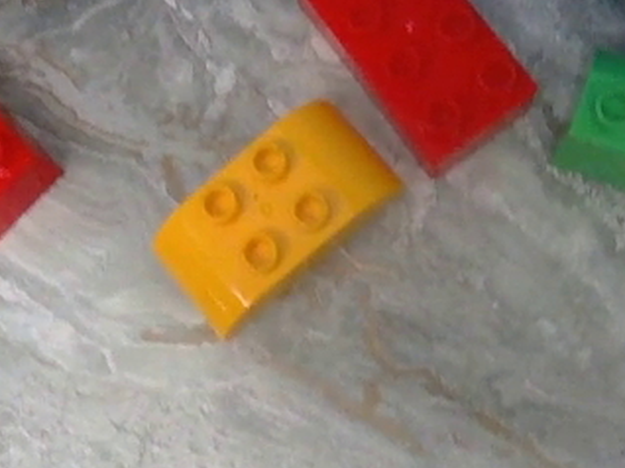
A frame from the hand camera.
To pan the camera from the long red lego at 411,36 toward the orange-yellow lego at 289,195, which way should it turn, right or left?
left
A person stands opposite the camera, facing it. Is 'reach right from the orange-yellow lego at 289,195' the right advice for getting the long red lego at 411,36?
no
